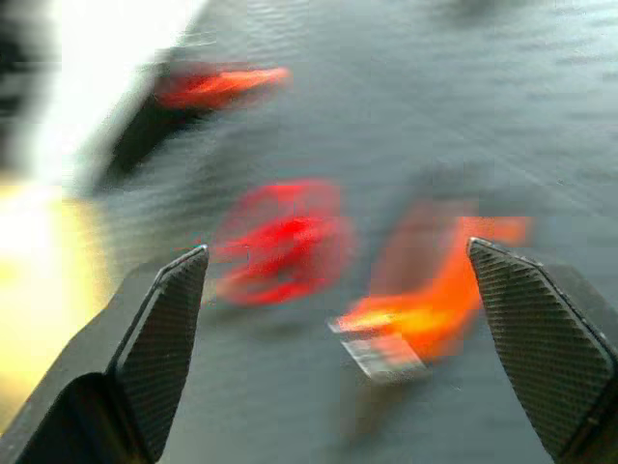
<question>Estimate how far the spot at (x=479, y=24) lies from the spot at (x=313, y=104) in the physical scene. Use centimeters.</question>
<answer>approximately 13.2cm</answer>
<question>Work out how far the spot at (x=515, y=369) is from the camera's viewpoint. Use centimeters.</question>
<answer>approximately 8.4cm</answer>
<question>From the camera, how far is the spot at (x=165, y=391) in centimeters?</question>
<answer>approximately 7.2cm</answer>
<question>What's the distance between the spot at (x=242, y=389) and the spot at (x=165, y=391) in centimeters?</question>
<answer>approximately 22.6cm</answer>
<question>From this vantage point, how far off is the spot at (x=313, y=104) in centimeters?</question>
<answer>approximately 31.7cm</answer>
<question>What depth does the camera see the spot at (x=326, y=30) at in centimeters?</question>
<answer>approximately 33.7cm</answer>
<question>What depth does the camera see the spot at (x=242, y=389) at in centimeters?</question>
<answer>approximately 27.9cm</answer>
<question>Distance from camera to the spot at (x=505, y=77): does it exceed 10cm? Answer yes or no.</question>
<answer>yes</answer>
